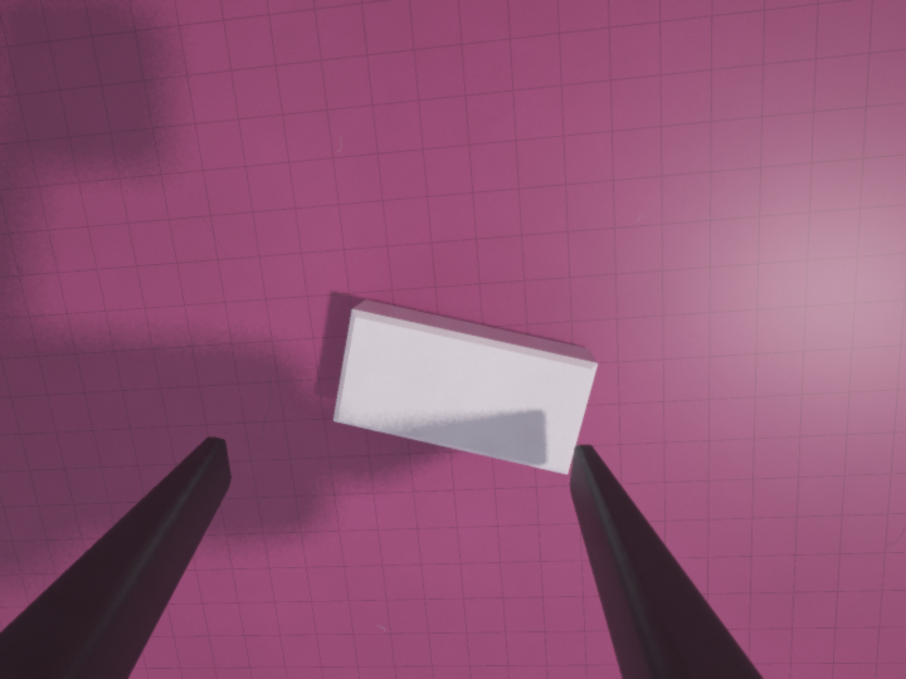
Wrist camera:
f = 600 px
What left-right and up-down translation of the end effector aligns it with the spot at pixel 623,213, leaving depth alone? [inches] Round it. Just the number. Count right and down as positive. [2, -2]
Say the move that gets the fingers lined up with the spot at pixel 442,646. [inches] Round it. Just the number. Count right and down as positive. [0, 3]
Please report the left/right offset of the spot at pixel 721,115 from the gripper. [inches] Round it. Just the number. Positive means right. 3
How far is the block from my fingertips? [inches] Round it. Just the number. 1
